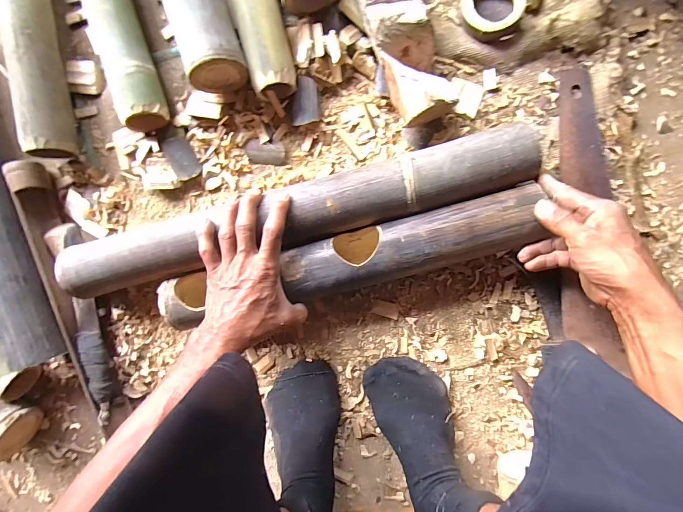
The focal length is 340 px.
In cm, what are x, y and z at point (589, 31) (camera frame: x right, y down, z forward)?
(31.0, -28.1, 42.6)

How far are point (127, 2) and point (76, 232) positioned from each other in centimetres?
31.4

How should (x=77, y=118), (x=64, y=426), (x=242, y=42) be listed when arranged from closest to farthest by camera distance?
(x=242, y=42) → (x=77, y=118) → (x=64, y=426)

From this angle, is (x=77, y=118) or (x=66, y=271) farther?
(x=77, y=118)

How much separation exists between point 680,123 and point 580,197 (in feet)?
0.781

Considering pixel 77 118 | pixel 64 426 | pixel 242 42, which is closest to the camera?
pixel 242 42

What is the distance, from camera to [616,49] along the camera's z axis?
43.5cm

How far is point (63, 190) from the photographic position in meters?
0.478

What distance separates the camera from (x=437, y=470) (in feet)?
1.368

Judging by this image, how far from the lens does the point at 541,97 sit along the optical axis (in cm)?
45.0

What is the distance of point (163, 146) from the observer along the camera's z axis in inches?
18.05

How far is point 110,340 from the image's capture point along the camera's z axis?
19.65 inches

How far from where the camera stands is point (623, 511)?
0.724 ft

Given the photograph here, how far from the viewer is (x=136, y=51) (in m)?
0.435

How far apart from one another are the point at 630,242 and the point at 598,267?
0.034 m

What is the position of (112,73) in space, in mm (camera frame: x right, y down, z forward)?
(-285, -227, 425)

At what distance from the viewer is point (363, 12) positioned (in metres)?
0.413

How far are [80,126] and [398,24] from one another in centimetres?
44.2

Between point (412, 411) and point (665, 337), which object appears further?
point (412, 411)

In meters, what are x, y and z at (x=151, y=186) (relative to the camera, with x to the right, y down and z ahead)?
(-0.262, -0.096, 0.470)

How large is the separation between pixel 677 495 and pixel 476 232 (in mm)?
264

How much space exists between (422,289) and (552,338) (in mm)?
181

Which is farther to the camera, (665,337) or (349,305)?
(349,305)
